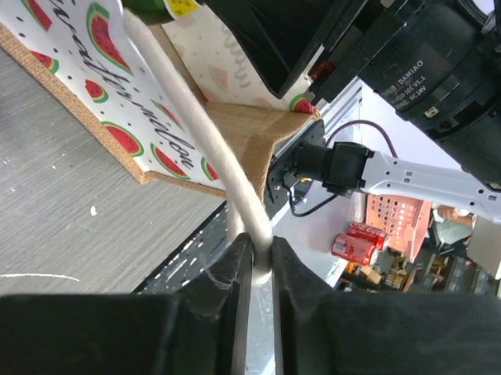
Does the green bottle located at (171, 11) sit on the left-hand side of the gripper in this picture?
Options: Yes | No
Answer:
Yes
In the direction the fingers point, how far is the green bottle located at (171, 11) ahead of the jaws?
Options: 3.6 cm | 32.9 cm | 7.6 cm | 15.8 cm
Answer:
15.8 cm
